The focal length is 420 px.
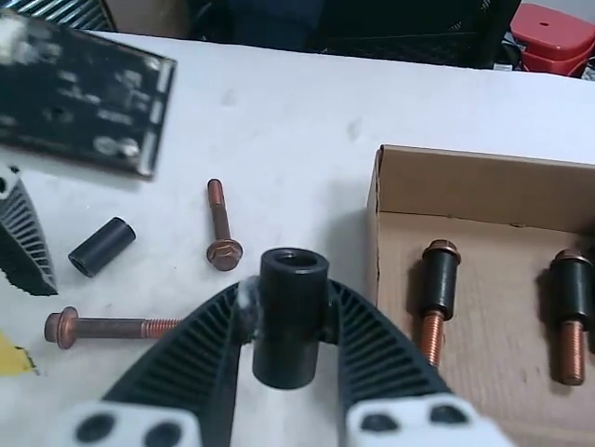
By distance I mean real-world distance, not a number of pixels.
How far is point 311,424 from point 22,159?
283mm

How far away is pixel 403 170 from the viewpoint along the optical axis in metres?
0.244

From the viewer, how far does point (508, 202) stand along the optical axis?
0.251 metres

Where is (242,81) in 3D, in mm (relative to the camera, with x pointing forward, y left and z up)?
(403, 61, 137)

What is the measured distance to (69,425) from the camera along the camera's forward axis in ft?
0.239

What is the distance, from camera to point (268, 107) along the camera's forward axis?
374mm

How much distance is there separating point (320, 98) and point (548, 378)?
0.284 m

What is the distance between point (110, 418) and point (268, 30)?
0.474 m

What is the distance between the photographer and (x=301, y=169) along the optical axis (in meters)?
0.316

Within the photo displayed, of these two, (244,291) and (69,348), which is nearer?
(244,291)

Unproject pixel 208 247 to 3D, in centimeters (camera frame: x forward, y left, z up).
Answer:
(26.3, 6.0, -1.4)

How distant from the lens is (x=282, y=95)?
1.276 feet

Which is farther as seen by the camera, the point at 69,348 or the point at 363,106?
the point at 363,106

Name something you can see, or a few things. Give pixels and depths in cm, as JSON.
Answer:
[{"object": "box", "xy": [446, 182], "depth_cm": 24.6}, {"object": "loose sleeve", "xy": [103, 244], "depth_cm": 24.0}, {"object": "upright sleeve", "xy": [290, 336], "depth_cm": 12.0}]

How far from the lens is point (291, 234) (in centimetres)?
27.0

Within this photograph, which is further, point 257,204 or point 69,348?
point 257,204

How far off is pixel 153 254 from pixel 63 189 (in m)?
0.095

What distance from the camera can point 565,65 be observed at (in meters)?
1.023
